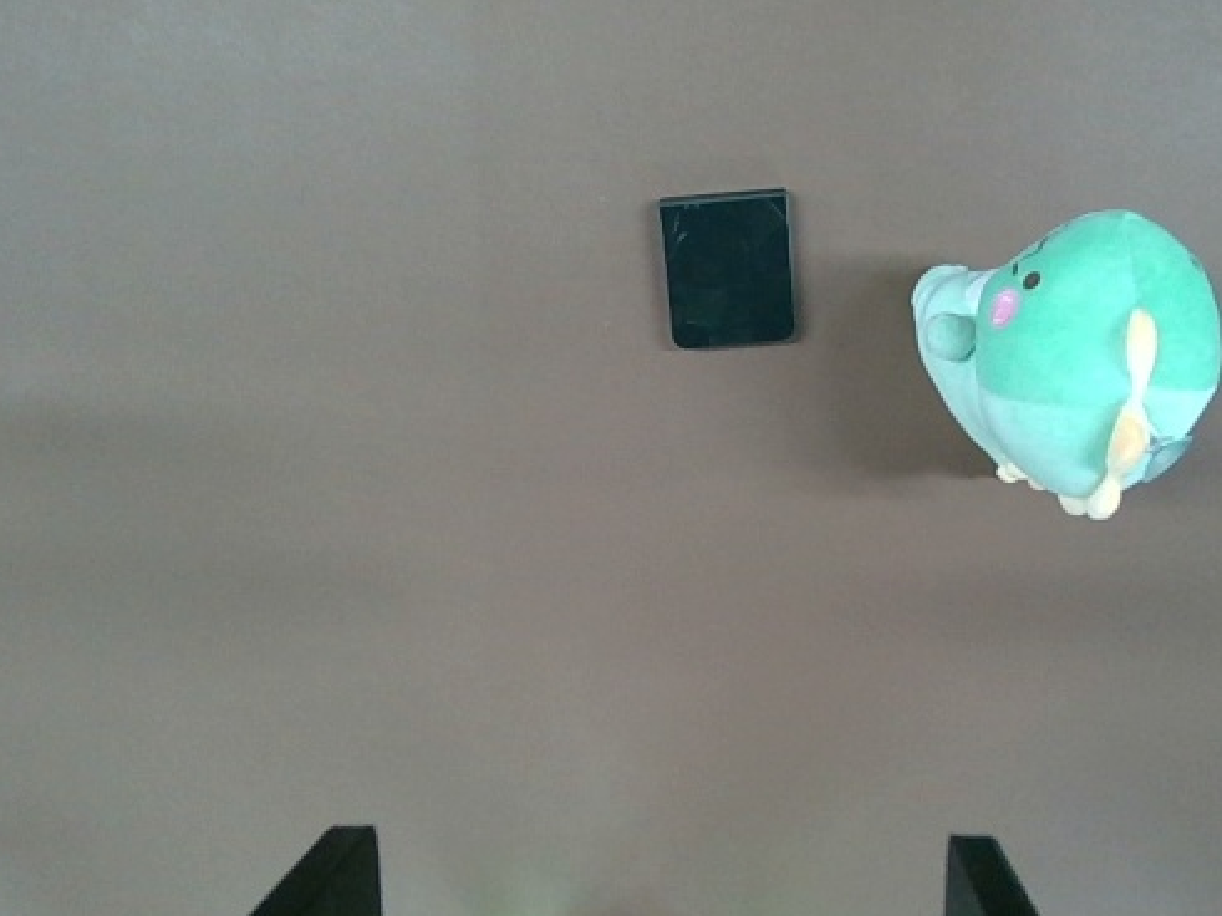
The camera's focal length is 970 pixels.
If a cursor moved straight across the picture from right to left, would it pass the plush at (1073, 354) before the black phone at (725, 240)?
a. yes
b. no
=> a
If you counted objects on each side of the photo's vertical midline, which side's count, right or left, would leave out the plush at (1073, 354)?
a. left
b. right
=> a
